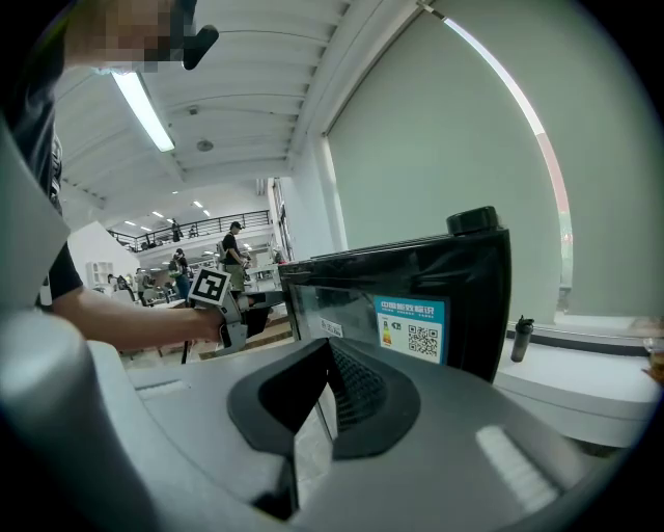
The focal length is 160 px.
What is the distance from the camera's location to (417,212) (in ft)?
3.109

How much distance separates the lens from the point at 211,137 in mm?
1431

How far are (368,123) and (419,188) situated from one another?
783mm

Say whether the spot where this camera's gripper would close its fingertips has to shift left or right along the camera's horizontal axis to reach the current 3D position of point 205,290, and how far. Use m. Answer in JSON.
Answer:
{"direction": "left", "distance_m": 0.219}

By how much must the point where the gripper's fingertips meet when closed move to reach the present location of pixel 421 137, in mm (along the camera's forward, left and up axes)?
(638, -586, 837)

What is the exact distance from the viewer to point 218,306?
23.9 cm

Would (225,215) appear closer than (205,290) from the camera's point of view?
No

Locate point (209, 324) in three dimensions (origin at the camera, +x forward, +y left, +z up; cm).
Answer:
(23.3, 21.9, -11.3)

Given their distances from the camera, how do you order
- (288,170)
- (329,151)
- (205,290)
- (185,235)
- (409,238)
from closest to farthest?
(205,290) → (409,238) → (329,151) → (288,170) → (185,235)

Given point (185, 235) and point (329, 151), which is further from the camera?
point (185, 235)

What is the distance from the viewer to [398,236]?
1.137 meters

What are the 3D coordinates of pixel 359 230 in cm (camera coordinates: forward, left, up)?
(156.4, -30.5, 33.0)

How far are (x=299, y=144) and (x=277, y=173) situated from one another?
28.05 inches

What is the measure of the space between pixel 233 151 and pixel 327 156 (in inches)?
58.81

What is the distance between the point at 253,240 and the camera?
4.852 m

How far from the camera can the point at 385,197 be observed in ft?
3.821

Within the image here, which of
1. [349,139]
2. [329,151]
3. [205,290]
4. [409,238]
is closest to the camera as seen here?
[205,290]

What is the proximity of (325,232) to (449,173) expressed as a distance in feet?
4.554

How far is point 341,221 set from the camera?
176.2cm

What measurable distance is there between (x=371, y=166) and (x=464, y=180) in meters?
0.776

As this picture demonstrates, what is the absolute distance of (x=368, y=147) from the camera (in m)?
1.159

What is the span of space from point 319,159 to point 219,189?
4120mm

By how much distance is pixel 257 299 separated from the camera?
28.6 cm

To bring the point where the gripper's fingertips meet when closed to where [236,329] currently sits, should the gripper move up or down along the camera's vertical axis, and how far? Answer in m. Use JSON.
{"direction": "down", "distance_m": 0.072}

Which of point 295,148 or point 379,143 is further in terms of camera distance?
point 295,148

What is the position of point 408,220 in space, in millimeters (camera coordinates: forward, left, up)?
(1033, -563, 298)

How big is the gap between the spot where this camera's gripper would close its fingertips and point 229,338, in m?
0.244
